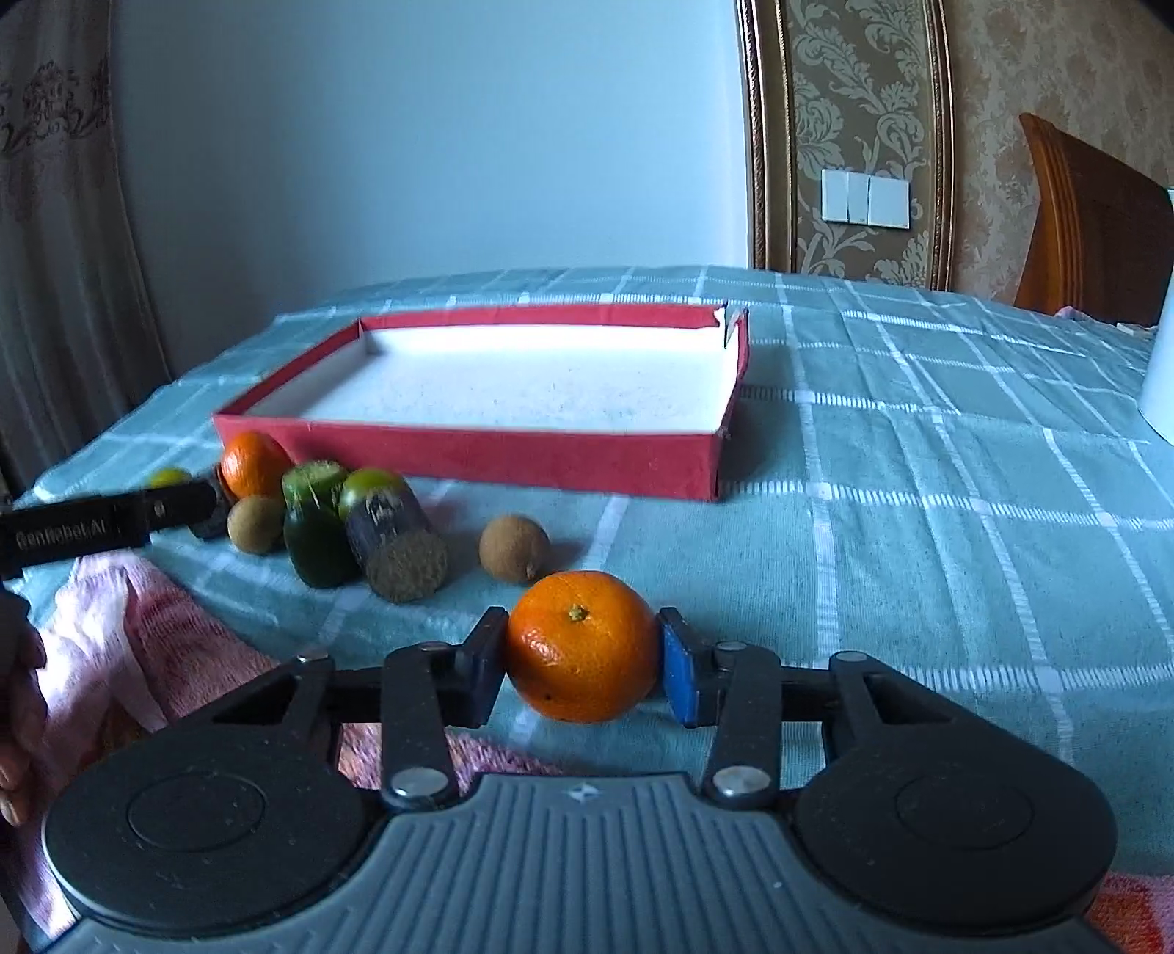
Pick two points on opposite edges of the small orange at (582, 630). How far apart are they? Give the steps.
Physical span ≈ 3.6 cm
Edges: (582, 571), (582, 722)
Span in pixels = 722 - 571 = 151 px
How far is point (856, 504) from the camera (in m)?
0.230
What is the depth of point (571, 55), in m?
0.698
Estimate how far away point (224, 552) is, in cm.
23.7
